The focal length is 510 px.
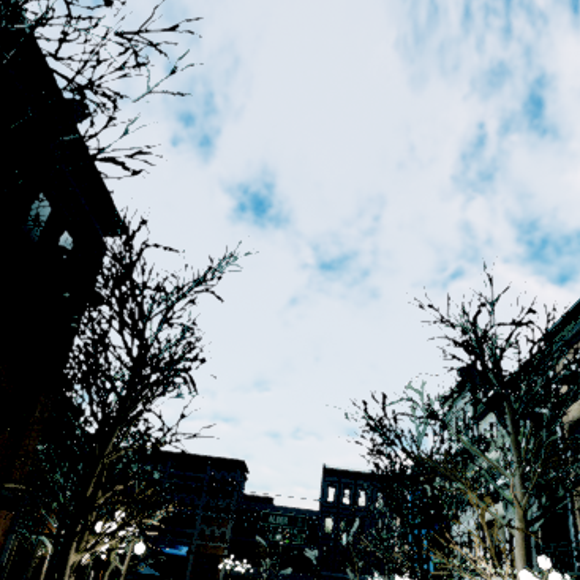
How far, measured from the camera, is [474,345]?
12181mm

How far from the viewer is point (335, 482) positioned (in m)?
51.8

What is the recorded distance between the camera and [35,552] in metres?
28.3

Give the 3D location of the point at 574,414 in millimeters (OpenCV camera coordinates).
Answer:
(9579, 4246, 16759)

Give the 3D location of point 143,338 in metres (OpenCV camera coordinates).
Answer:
(-3.63, 1.25, 12.55)

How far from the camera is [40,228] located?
1556 centimetres

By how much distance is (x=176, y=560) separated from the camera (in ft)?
150

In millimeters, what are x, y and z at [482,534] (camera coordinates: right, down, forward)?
(9322, 11893, 23948)

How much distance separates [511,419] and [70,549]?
10.2m

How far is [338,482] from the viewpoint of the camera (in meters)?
51.8

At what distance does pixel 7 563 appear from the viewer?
101ft

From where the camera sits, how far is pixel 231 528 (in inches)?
1891

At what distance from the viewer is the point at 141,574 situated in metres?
32.4
